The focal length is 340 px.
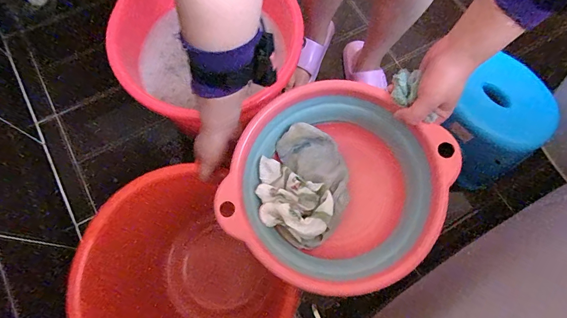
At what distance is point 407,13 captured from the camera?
719 millimetres

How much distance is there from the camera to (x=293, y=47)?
2.104 ft

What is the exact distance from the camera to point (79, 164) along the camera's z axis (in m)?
0.867

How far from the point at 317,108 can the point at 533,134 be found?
1.848ft

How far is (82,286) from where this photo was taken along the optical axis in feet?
1.683

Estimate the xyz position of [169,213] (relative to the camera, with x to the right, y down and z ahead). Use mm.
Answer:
(-189, 91, 572)

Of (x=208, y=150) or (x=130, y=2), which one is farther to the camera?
(x=130, y=2)

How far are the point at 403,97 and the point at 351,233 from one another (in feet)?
0.709

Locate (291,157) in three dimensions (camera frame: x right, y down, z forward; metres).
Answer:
(0.012, -0.002, 0.528)

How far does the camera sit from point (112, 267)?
1.751 ft

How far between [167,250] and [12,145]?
1.722 feet

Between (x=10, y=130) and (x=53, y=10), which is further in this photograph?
(x=53, y=10)

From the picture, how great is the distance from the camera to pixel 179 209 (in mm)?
576

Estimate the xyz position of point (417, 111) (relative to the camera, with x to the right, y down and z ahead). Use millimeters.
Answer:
(164, -59, 422)

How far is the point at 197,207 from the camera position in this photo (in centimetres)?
58.1

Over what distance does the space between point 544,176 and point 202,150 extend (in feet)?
2.533

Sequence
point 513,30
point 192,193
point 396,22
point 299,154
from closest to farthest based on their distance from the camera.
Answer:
point 513,30, point 299,154, point 192,193, point 396,22

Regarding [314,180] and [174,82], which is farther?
[174,82]

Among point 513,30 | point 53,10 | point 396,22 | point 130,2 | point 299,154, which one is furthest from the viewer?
point 53,10

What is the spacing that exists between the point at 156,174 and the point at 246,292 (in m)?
0.240

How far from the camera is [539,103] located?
0.756m

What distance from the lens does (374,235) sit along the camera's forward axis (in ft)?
1.655

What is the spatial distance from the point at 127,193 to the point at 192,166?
11.0 cm
